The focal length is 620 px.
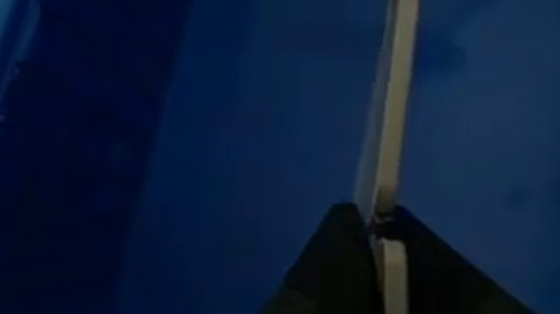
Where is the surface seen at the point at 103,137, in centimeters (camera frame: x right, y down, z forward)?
(-10.4, -1.2, 37.3)

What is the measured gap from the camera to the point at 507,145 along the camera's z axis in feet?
1.274

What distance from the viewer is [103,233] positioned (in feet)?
1.279

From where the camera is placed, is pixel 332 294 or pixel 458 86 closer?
pixel 332 294

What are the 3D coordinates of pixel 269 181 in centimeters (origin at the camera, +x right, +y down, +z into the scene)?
(-0.6, 1.6, 40.7)

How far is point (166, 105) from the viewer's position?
0.429 meters

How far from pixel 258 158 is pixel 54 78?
0.140 m

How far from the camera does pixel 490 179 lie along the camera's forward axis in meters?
0.386

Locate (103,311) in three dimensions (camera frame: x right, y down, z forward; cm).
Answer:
(-10.9, 9.5, 39.5)

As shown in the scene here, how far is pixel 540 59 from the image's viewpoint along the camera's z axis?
39.6 cm

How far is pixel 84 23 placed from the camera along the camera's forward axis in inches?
13.25

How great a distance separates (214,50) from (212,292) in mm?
163

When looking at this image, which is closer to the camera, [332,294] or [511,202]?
[332,294]

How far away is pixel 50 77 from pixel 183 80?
0.122m

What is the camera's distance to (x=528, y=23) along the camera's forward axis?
0.402m

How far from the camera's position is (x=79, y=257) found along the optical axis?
37.1 centimetres

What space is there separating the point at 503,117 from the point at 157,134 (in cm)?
23.1

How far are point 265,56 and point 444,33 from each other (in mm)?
123

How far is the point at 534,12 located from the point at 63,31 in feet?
0.974

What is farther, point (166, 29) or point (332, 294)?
point (166, 29)

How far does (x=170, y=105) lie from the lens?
42.8 centimetres
